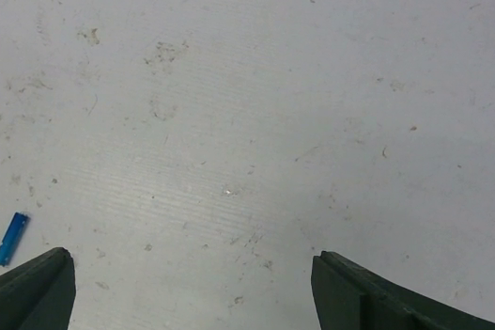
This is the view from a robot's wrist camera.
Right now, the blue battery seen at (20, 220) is 8.5 in from the gripper tips.
